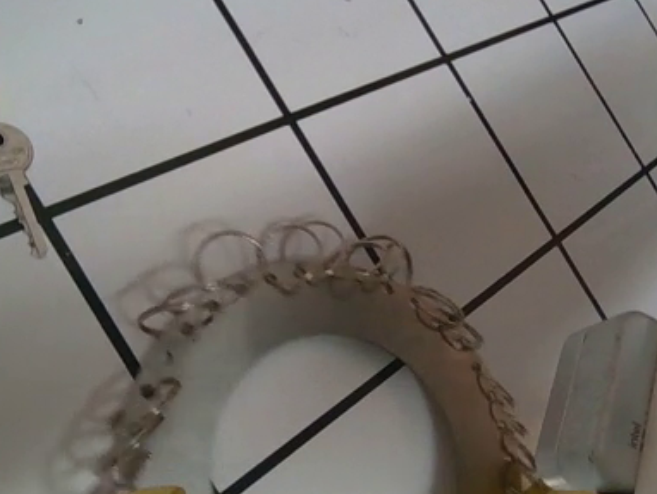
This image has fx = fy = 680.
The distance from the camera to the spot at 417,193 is 28.3 centimeters.
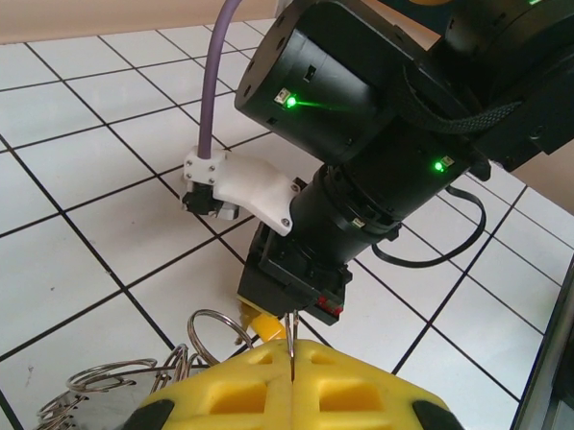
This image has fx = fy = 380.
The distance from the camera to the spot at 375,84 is 16.8 centimeters.
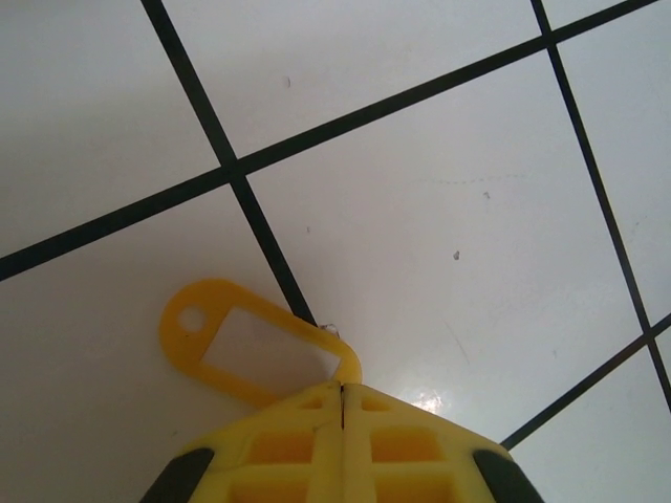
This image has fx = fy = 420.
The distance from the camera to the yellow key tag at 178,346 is 9.0 centimeters.
